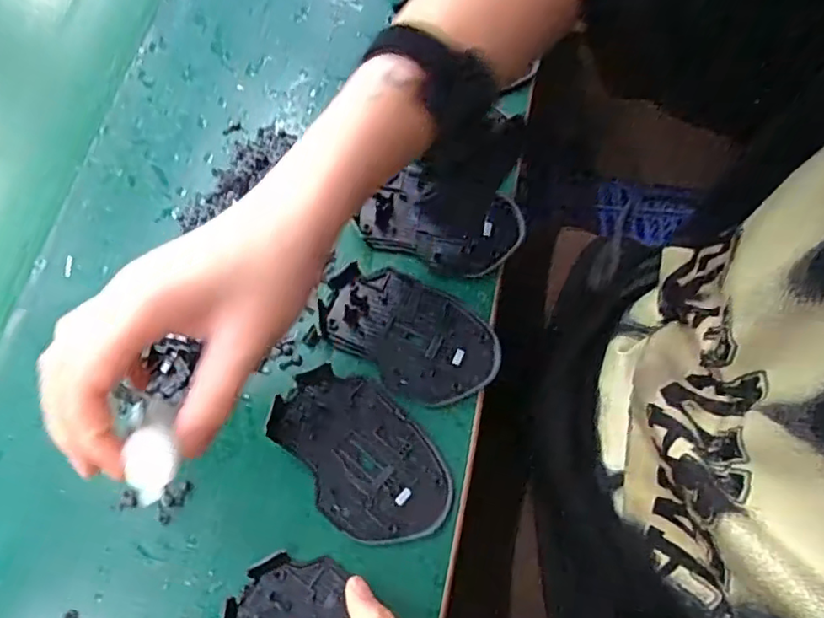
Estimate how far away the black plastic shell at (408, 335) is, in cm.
38.2
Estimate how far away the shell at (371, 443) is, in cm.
35.2
